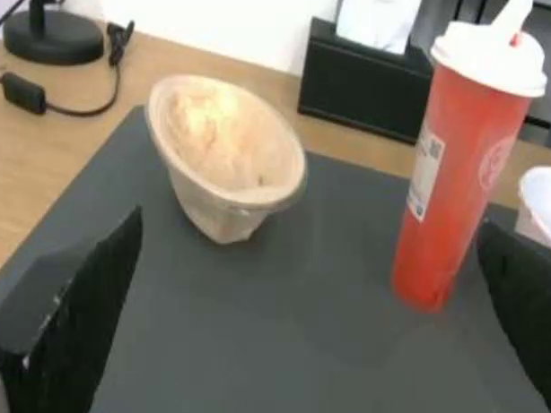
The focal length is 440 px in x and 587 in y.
Is the beige pulp bowl at 227,154 farther from the camera than the red paper cup at 459,159?
(1) No (2) Yes
(2)
Is the point at 307,258 farther from the camera than the point at 28,291?
(1) No (2) Yes
(2)
Is the point at 54,330 farther from the camera than the dark grey mat at 275,359?
(1) No (2) Yes
(1)
Is the point at 2,60 farther from the camera than the point at 398,339?
(1) Yes (2) No
(1)
Is the point at 53,194 farther from the camera than the point at 39,376?
(1) Yes (2) No
(1)
